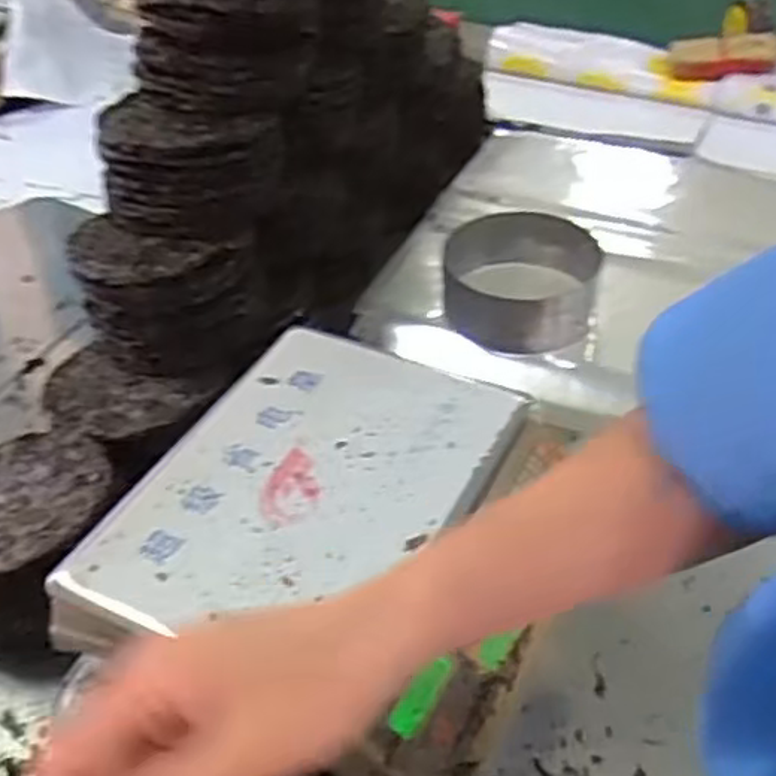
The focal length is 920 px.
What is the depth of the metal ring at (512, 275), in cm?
105.0
